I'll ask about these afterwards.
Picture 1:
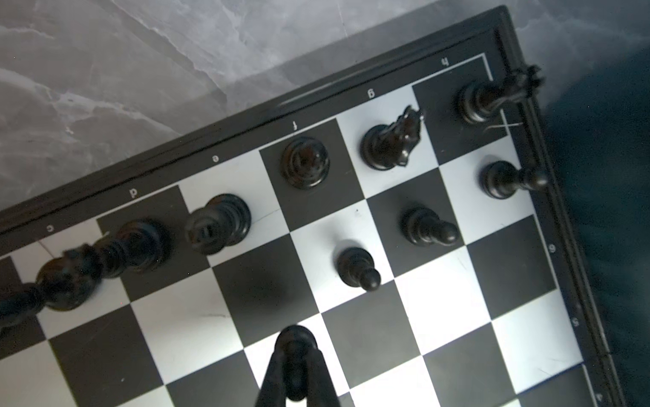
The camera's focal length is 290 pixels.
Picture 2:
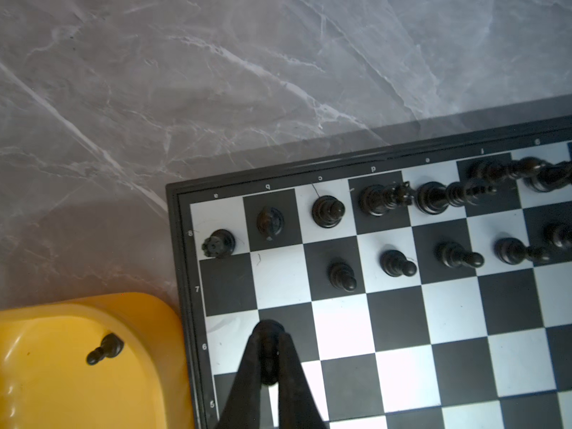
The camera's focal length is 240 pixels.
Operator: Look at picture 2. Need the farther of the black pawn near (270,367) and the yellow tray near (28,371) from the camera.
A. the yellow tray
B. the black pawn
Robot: A
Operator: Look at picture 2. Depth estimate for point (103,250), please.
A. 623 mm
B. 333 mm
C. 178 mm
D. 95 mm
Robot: C
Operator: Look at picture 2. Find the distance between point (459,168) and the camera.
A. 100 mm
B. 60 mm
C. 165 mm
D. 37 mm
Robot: C
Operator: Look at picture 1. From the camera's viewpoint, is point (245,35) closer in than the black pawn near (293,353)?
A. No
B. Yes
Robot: A
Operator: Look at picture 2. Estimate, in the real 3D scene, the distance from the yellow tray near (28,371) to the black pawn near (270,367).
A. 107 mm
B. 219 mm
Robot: B
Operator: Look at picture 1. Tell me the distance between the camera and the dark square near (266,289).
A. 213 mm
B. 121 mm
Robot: B
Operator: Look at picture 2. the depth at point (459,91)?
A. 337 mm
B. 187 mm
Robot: B
